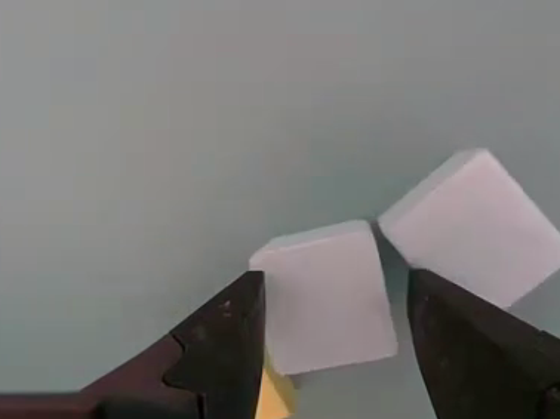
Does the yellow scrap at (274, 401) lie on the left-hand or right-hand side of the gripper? Left
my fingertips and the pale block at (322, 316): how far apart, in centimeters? Approximately 0.6 cm
